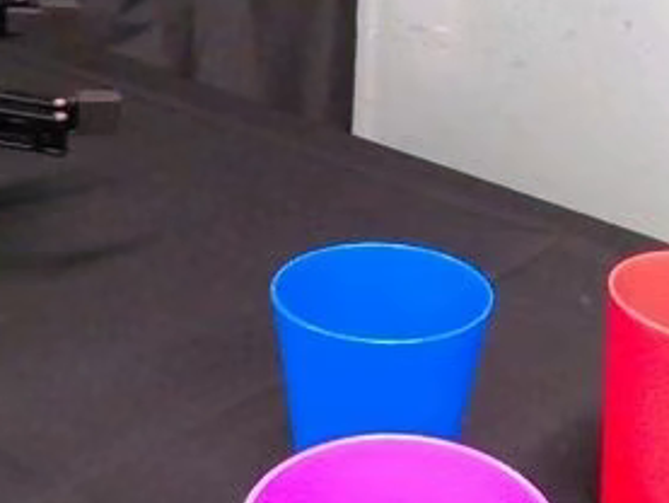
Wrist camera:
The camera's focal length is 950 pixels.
(1) What's the depth of the point at column 317, row 281 in this frame? Answer in a sentence.
Solution: The scene depth at the point at column 317, row 281 is 11.7 inches.
(2) Give the depth of the point at column 201, row 482 relative to the camera. Answer in a sentence.
Solution: Along the camera's viewing axis, the point at column 201, row 482 is 12.6 inches out.
(3) How far does the point at column 617, row 245 lie from the point of view of this shot? Answer in a sentence.
Solution: The distance from the camera to the point at column 617, row 245 comes out to 20.0 inches.
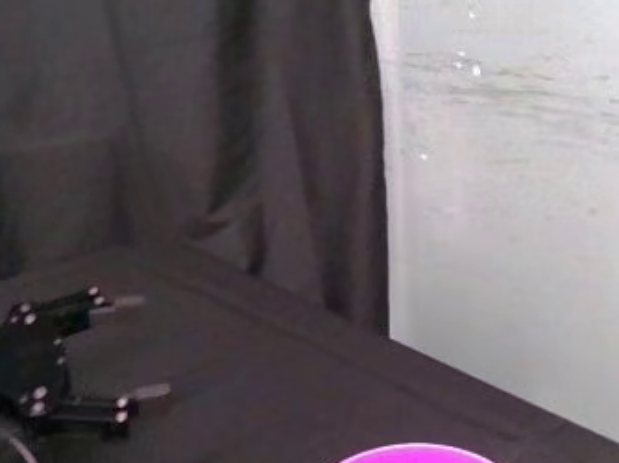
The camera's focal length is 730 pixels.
(4) What's the depth of the point at column 65, row 439 in this frame? Answer in a sentence.
Solution: The scene depth at the point at column 65, row 439 is 20.6 inches.
(5) Give the depth of the point at column 115, row 414 relative to the camera. Answer in a sentence.
Solution: Along the camera's viewing axis, the point at column 115, row 414 is 15.3 inches out.
(6) How far does the point at column 383, row 284 lie from the point of view of this shot? Answer in a sentence.
Solution: The distance from the camera to the point at column 383, row 284 comes out to 39.5 inches.
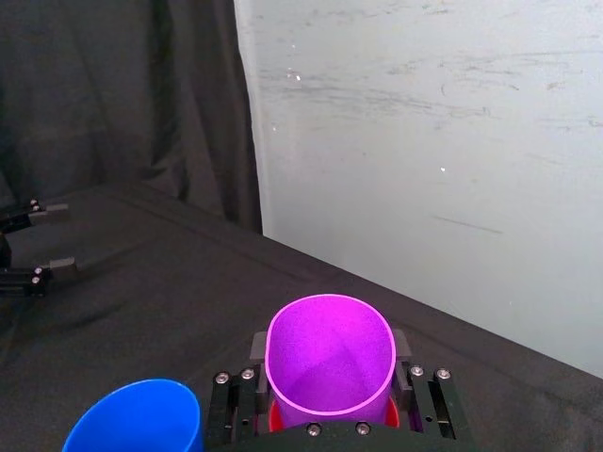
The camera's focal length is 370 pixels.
(7) What's the depth of the point at column 465, row 258 in this frame? Answer in a sentence.
Solution: The scene depth at the point at column 465, row 258 is 25.5 inches.
(8) Give the depth of the point at column 92, row 201 relative to the camera. Answer in a sentence.
Solution: Along the camera's viewing axis, the point at column 92, row 201 is 27.3 inches out.
(9) How far does the point at column 321, row 314 lie from the point of view of this shot? Answer in a sentence.
Solution: The distance from the camera to the point at column 321, row 314 comes out to 7.2 inches.
